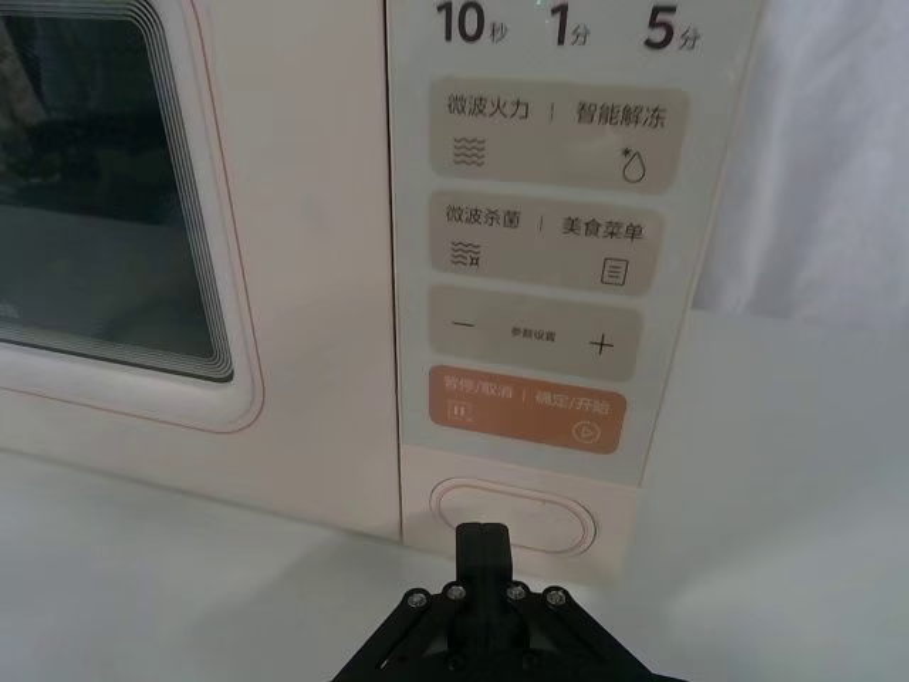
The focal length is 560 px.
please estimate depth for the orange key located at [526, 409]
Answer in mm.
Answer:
~168 millimetres.
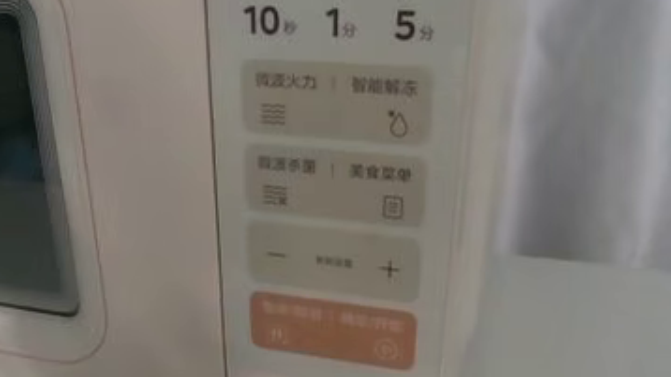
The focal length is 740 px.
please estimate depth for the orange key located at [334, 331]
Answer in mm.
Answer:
~253 millimetres.
